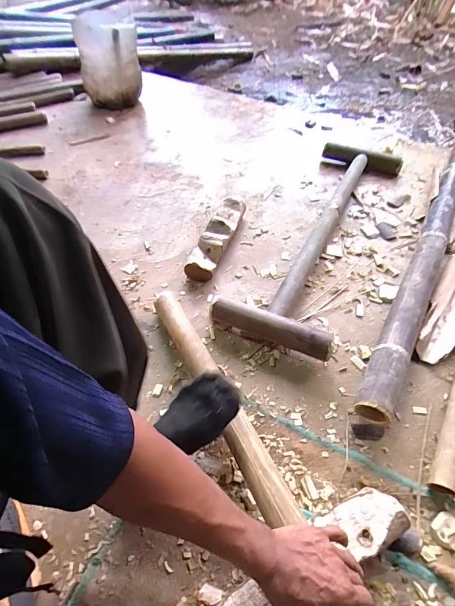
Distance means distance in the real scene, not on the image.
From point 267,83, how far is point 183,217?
1526mm

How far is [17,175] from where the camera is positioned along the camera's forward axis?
255mm

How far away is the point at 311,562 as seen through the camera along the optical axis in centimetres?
38.5

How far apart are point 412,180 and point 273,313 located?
2.588ft

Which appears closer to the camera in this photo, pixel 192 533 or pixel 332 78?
pixel 192 533

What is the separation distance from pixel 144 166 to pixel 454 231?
93.7 cm

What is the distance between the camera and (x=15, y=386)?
0.184 m

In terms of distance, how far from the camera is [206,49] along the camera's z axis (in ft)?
6.861

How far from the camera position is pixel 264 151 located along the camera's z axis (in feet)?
4.153

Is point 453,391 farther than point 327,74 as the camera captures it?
No

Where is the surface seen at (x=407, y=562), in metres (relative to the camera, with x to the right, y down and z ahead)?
(0.259, 0.375, 0.494)

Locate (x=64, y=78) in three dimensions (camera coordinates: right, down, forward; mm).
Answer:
(-666, -902, 1471)

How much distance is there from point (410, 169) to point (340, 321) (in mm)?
722

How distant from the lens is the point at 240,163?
1.213 metres

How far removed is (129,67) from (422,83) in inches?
65.29

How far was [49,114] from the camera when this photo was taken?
1.395m

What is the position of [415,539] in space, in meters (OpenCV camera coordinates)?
(0.270, 0.342, 0.498)

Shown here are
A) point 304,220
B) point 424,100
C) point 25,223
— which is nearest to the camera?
point 25,223

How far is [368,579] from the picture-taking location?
483 mm

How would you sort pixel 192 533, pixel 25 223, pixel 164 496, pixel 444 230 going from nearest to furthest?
1. pixel 25 223
2. pixel 164 496
3. pixel 192 533
4. pixel 444 230

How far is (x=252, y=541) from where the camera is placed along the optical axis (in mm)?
355

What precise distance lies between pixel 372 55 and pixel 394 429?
8.222 feet
